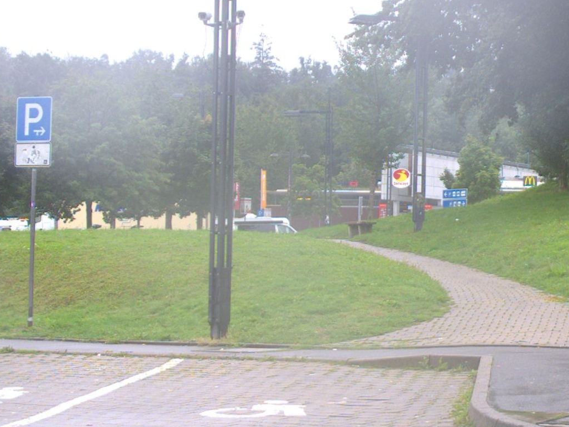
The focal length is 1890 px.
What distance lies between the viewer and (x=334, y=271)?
27471 mm

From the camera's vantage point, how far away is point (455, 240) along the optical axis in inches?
1599

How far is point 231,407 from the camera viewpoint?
1634 centimetres

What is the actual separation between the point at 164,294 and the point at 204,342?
4251 mm

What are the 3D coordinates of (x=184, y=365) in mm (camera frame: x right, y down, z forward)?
(-1063, 1615, 20271)

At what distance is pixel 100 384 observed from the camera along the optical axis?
18.6 m

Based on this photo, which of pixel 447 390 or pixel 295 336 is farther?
pixel 295 336

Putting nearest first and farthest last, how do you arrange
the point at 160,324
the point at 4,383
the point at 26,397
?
the point at 26,397 < the point at 4,383 < the point at 160,324

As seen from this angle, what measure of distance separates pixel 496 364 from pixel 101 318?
8959mm

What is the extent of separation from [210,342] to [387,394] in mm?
6301

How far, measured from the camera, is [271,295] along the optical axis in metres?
26.1

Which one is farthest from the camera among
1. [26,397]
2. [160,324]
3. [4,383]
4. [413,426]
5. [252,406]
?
[160,324]

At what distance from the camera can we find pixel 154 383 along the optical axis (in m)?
18.5

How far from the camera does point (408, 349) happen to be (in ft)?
69.8

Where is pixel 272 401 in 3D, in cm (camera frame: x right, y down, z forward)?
(-10, 163, 1656)

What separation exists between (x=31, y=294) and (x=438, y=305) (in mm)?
6914

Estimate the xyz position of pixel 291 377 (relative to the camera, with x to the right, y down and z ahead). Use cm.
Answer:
(7, 160, 1855)

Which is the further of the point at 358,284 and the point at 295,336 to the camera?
the point at 358,284

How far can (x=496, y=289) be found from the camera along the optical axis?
28.7 m

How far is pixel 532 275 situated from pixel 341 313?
7.49 metres

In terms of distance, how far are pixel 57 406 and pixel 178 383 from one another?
218cm

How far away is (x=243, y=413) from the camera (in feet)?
52.5

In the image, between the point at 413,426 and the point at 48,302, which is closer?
the point at 413,426
